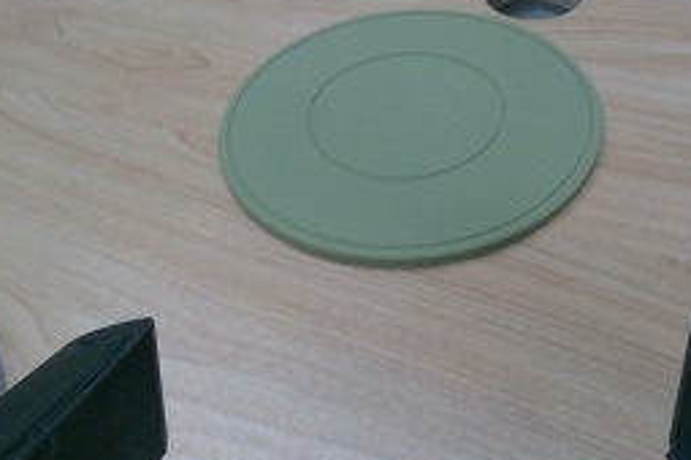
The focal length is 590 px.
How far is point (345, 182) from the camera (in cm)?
23.2
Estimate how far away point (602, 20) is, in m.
0.283
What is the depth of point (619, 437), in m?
0.169
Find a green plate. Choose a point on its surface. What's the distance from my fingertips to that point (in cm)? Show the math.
Where the fingertips would meet: at (414, 339), depth ≈ 11.2 cm
Green plate: at (413, 125), depth ≈ 24.6 cm
Ahead = object depth - fingertip depth = 24.6 - 11.2 = 13.4 cm
Right of the fingertips ≈ 1.0 cm
Down from the fingertips ≈ -8.2 cm
Total distance = √(ahead² + right² + down²) = √(13.4² + 1.0² + (-8.2)²) = 15.7 cm
